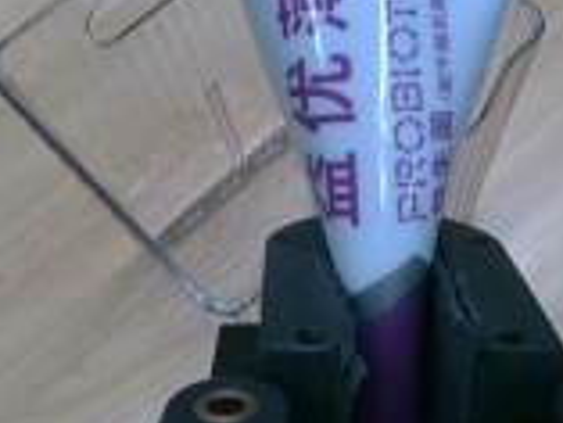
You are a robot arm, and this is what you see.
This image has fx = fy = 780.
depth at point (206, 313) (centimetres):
28
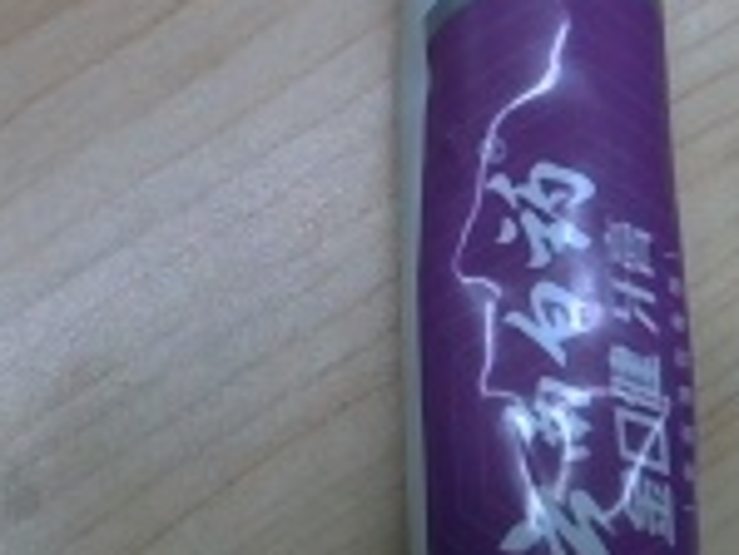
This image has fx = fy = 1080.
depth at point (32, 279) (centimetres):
15
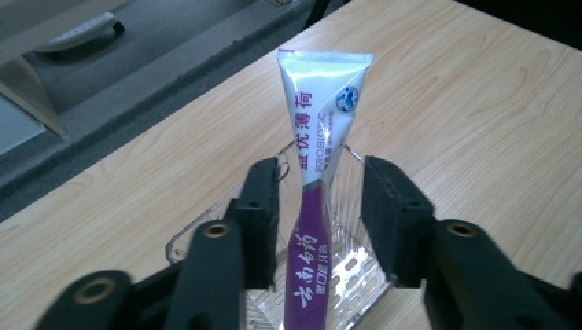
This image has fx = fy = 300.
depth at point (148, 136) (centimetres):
35
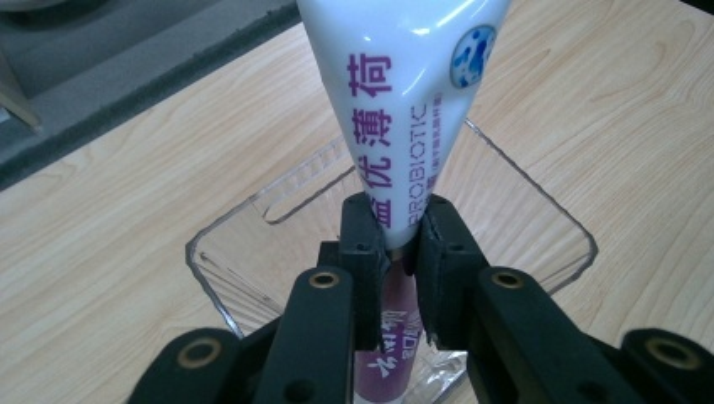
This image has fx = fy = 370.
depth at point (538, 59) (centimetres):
31
